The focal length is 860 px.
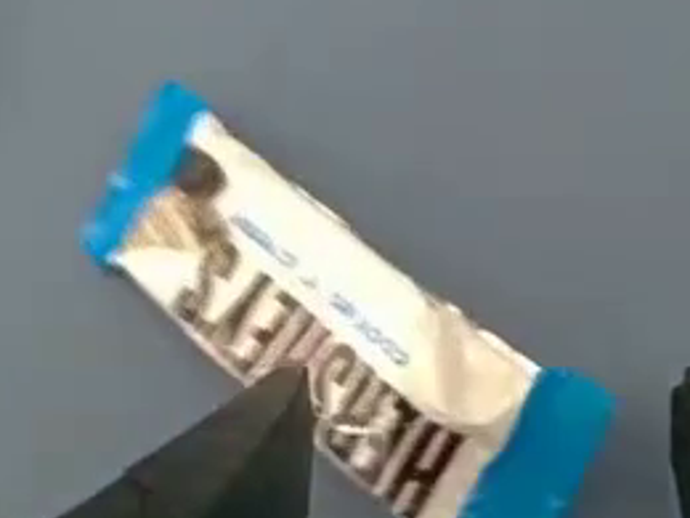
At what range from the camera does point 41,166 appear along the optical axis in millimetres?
160

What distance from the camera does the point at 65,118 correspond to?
16.2 centimetres

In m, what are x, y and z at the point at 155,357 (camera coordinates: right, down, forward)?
(-0.030, 0.016, 0.142)

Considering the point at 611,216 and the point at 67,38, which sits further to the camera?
the point at 67,38

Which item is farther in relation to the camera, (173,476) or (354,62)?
(354,62)

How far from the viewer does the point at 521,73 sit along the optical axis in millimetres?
138

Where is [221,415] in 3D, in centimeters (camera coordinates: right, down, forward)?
(-1.2, 1.6, 8.9)

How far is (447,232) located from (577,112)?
0.028 meters

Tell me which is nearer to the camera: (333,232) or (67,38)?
(333,232)

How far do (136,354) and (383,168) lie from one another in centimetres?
5.0

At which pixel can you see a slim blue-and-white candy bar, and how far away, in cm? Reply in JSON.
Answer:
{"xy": [335, 346], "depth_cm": 12.0}

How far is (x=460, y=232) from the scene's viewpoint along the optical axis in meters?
0.133

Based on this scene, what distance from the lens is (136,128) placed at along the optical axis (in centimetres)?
15.6

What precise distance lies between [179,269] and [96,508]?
67 mm

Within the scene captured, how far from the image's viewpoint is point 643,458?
4.57 inches

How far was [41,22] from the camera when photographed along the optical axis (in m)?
0.170

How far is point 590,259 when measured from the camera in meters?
0.126
